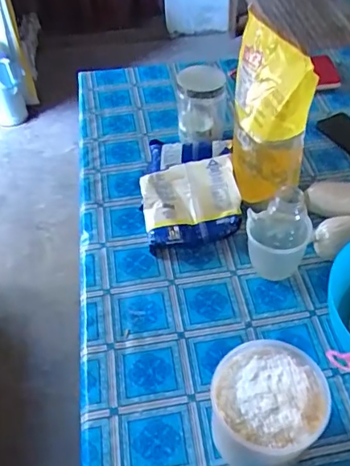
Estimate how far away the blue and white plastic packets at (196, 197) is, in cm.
82.4
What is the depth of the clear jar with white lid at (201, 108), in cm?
92.4
